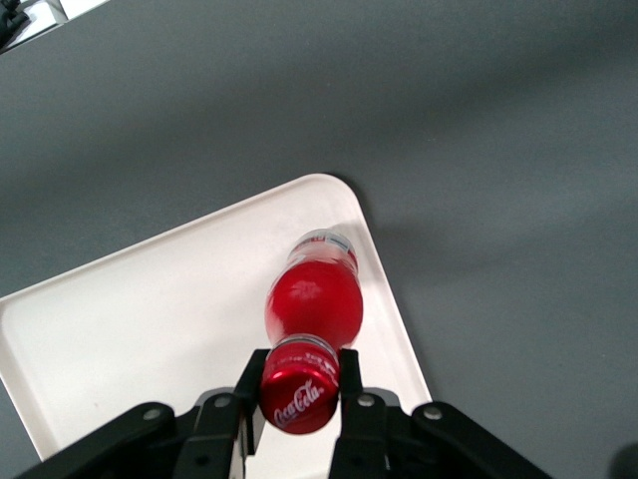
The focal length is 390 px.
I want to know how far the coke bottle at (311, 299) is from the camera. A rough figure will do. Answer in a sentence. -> The estimated depth of the coke bottle at (311, 299) from the camera is 18 cm.
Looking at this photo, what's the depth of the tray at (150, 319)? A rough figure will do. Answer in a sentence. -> From the viewpoint of this photo, the tray at (150, 319) is 35 cm away.
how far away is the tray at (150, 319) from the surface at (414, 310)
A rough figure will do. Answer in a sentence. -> Going straight from the surface at (414, 310) to the tray at (150, 319) covers 24 cm.
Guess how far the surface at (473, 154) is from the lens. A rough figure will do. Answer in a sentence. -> The depth of the surface at (473, 154) is 30 cm.
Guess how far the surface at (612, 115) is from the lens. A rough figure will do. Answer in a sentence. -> Along the camera's viewing axis, the surface at (612, 115) is 29 cm out.
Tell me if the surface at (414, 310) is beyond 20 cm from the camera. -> yes
